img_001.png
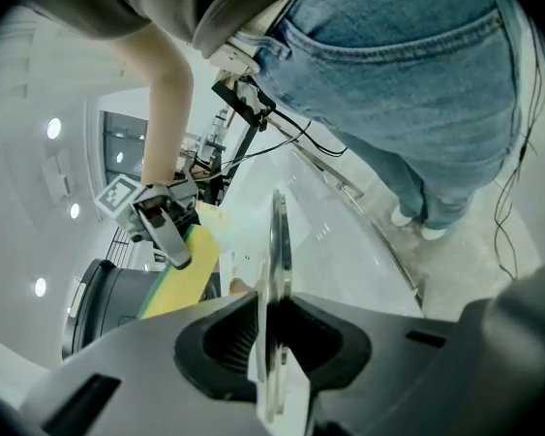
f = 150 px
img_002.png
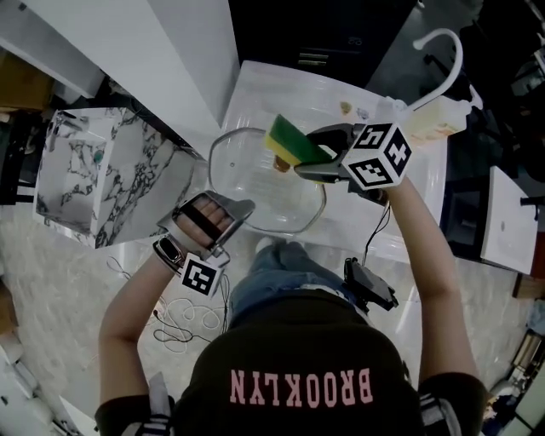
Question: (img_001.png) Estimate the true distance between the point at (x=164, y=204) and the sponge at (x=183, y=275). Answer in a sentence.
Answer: Between the point at (x=164, y=204) and the sponge at (x=183, y=275), the distance is 113 mm.

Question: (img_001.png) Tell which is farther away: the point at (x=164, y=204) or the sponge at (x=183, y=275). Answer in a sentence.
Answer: Between the point at (x=164, y=204) and the sponge at (x=183, y=275), the object deeper in the scene is the point at (x=164, y=204).

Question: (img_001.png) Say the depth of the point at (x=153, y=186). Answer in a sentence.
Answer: The camera's distance to the point at (x=153, y=186) comes out to 170 mm.

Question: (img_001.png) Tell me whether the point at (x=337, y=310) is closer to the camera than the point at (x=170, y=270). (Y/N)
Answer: Y

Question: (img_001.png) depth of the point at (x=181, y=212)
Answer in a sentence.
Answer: By my estimate, the point at (x=181, y=212) is 222 mm from the camera.

